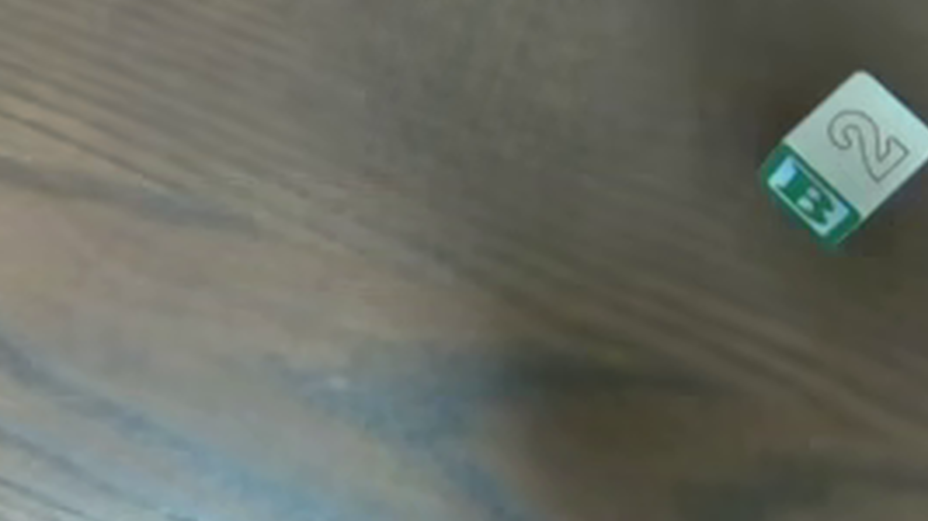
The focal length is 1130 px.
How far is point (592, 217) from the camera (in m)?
0.328
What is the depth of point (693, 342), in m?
0.319
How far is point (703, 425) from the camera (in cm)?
31.5
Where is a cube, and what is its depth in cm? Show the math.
Pixel: (856, 151)
Opposite edges: (793, 212), (901, 104)
Span in the image = √((901 - 793)² + (212 - 104)²) = 153 px
Actual span ≈ 3.9 cm
Distance = focal length · actual span / span in the image = 1130 · 3.9 / 153 = 28.8 cm
